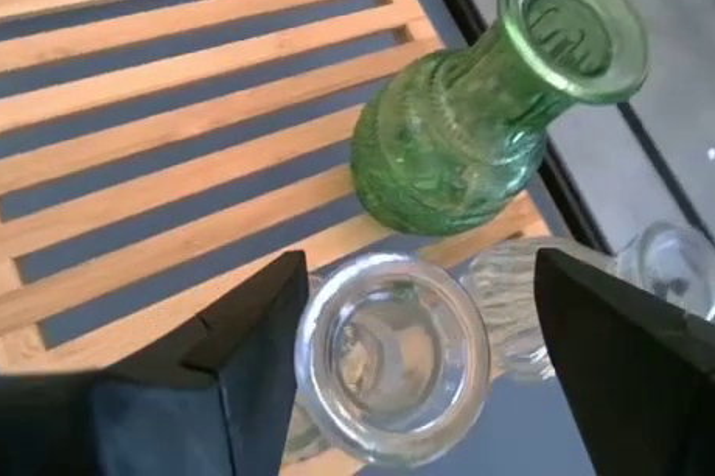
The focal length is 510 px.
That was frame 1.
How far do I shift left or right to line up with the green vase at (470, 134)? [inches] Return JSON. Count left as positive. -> {"left_in": -1.0}
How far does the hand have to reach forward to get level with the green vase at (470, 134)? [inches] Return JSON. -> {"result_in": 3.0}
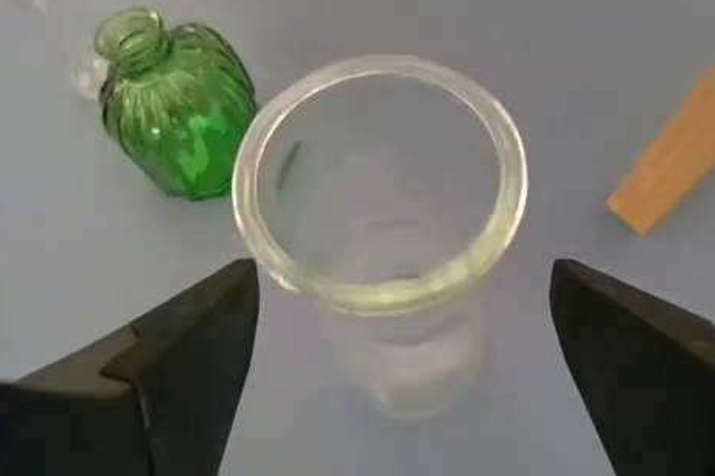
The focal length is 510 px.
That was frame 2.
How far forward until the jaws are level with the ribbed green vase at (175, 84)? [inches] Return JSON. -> {"result_in": 4.4}
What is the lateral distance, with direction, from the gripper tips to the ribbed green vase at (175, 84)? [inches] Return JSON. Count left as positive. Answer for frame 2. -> {"left_in": 3.5}
